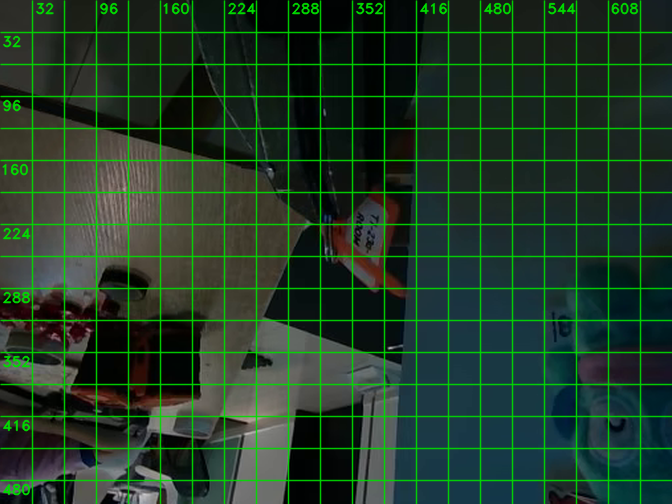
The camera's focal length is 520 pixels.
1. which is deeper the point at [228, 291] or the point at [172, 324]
the point at [172, 324]
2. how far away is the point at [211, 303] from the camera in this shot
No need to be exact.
approx. 55 centimetres
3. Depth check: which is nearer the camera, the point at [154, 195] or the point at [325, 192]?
the point at [325, 192]
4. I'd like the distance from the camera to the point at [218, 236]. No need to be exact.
approx. 43 centimetres
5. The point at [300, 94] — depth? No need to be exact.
approx. 7 centimetres
